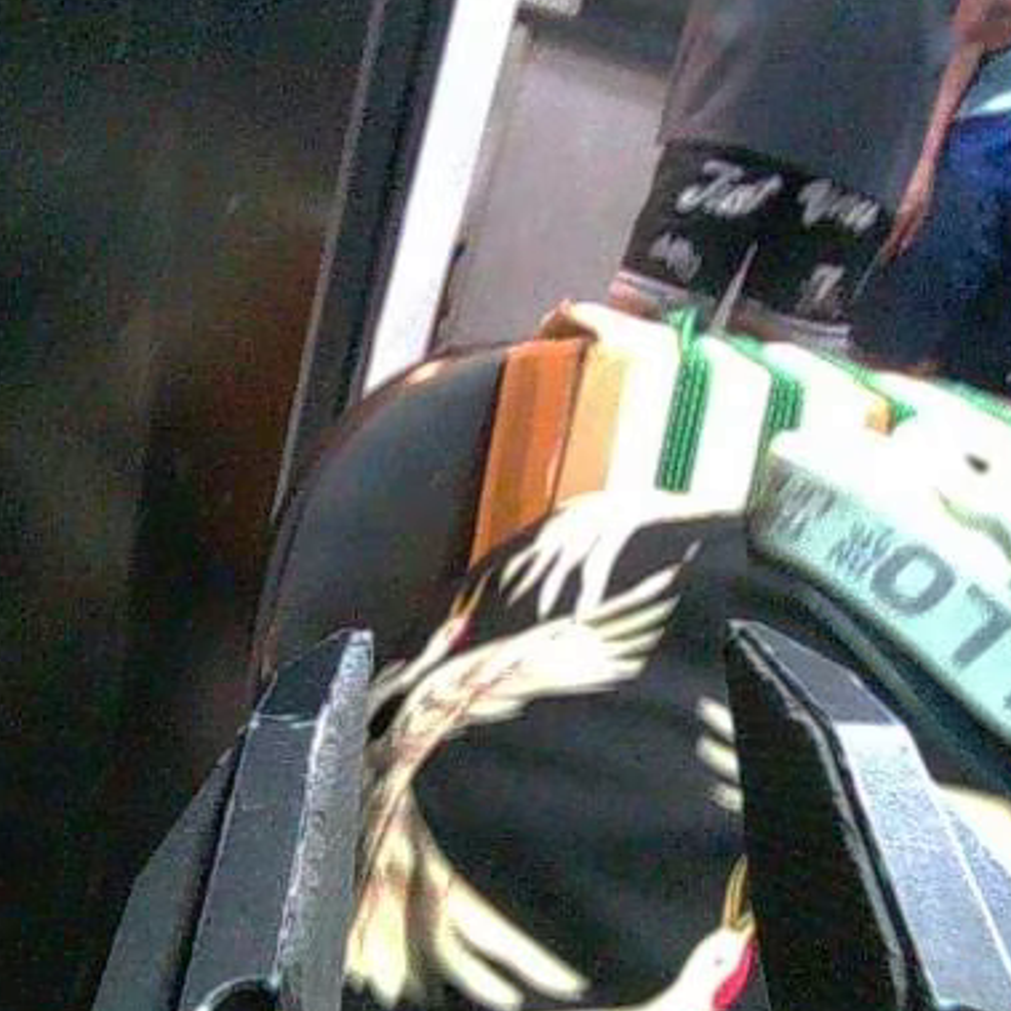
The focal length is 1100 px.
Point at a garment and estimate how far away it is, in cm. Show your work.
Position in the image: (729, 212)
Edges: (644, 208), (854, 286)
Span in the image = sqrt((854 - 644)^2 + (286 - 208)^2) = 224 px
Real span ≈ 25.4 cm
Depth = focal length * real span / span in the image = 1100 * 25.4 / 224 = 124.7 cm
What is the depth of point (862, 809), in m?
0.078
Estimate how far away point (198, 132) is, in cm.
22.4
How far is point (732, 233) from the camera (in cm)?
116.3
